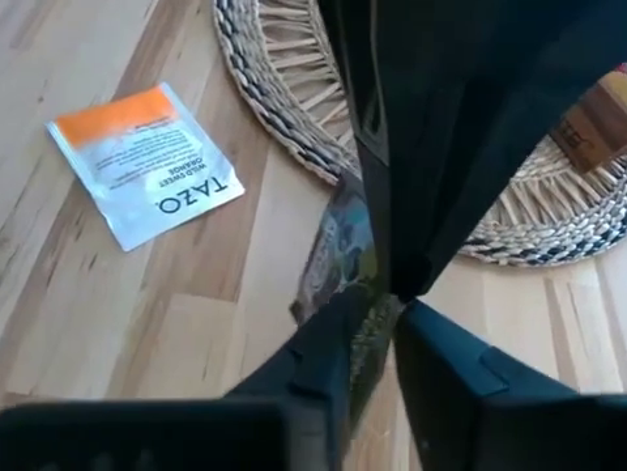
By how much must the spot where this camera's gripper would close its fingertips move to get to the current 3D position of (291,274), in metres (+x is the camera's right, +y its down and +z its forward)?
(-0.027, 0.000, 0.104)

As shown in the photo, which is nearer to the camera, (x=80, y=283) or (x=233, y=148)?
(x=80, y=283)

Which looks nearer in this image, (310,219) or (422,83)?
(422,83)

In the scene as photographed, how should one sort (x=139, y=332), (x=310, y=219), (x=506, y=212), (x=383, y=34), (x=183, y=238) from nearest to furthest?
1. (x=383, y=34)
2. (x=139, y=332)
3. (x=183, y=238)
4. (x=310, y=219)
5. (x=506, y=212)

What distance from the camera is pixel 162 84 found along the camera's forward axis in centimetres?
24.4

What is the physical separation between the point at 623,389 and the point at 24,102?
35.7 centimetres

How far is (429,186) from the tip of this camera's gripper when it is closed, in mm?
39

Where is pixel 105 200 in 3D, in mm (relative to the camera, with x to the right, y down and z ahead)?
(-98, -16, 204)

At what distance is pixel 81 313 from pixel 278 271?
8.7 centimetres

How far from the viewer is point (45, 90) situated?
0.226m

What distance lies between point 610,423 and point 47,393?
190mm

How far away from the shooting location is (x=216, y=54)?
266mm

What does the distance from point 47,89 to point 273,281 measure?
0.508 ft

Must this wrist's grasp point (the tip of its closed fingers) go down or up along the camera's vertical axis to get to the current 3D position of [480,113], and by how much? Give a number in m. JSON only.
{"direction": "up", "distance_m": 0.042}

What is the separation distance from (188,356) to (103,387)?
0.110 ft

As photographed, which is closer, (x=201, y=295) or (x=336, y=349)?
(x=336, y=349)

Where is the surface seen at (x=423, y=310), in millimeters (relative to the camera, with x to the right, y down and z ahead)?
(24, 16, 91)

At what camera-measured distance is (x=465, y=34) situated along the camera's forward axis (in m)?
0.066

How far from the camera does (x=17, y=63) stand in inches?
9.01

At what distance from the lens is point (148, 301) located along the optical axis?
191 millimetres

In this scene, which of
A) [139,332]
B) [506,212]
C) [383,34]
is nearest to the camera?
[383,34]

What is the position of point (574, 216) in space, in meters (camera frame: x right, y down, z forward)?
(0.176, -0.013, 0.274)

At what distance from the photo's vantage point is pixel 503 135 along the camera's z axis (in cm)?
7.7

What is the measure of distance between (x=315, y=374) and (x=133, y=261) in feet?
0.515

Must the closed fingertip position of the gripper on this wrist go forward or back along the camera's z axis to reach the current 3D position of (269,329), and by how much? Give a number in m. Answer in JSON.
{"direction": "forward", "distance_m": 0.090}

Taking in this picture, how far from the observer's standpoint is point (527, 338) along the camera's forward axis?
0.749 ft

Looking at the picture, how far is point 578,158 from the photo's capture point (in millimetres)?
288
